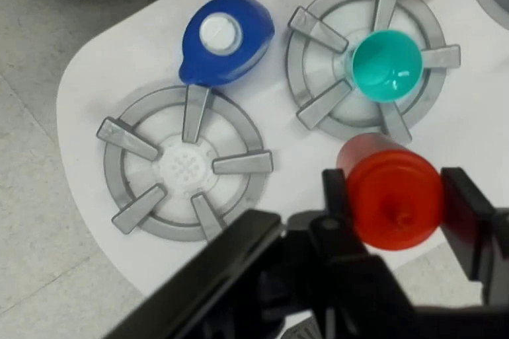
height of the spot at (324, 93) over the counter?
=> Its height is 0.022 m.
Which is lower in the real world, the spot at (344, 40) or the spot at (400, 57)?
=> It's the spot at (344, 40).
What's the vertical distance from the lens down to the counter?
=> The camera is at 0.405 m.
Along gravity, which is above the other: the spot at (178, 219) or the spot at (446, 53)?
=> It's the spot at (446, 53).
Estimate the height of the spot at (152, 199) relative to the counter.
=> Its height is 0.019 m.
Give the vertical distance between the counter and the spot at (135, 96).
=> Its height is 0.000 m.
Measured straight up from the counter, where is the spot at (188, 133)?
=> Its height is 0.020 m.
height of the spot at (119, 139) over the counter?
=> Its height is 0.026 m.
